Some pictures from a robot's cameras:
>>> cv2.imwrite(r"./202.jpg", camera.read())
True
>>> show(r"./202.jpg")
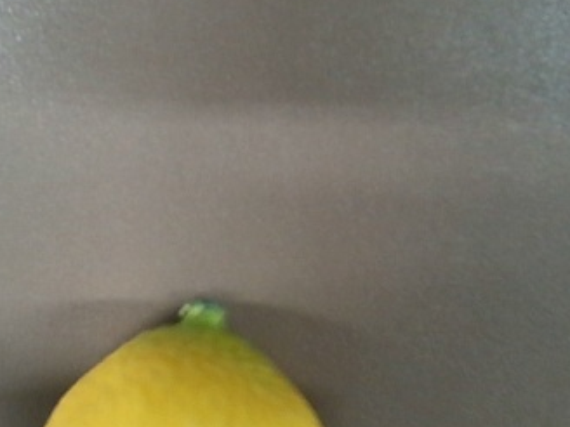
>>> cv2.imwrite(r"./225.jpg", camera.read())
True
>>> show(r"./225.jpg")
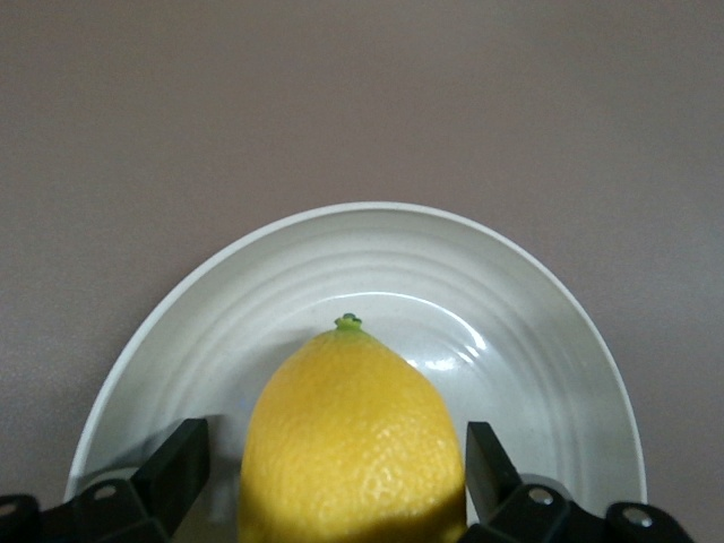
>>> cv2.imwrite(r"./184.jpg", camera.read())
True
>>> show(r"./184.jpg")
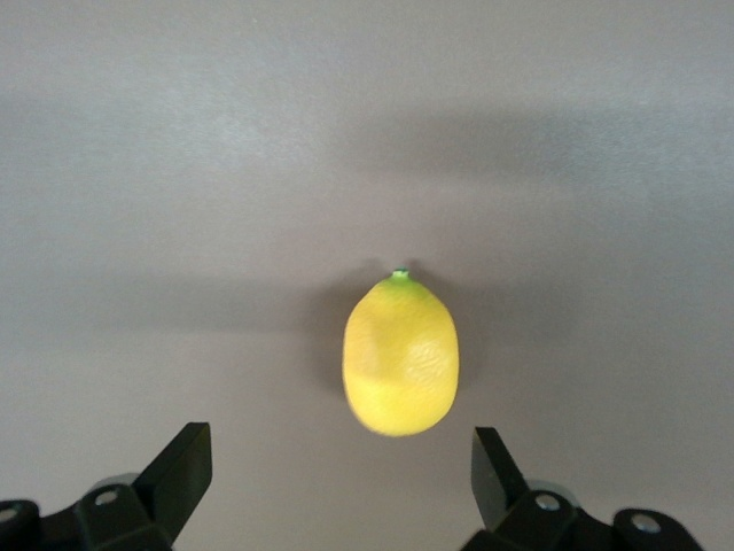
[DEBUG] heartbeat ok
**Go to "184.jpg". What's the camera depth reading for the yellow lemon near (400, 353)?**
Roughly 21.9 cm.

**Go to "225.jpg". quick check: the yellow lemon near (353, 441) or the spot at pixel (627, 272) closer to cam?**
That's the yellow lemon near (353, 441).

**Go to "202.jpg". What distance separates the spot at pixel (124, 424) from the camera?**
Roughly 10.5 cm.

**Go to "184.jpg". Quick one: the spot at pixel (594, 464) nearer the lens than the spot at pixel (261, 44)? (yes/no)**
no

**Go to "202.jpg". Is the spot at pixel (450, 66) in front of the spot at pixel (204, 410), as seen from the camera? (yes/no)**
no

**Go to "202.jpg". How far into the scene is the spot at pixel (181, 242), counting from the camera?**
It's roughly 14.2 cm from the lens.

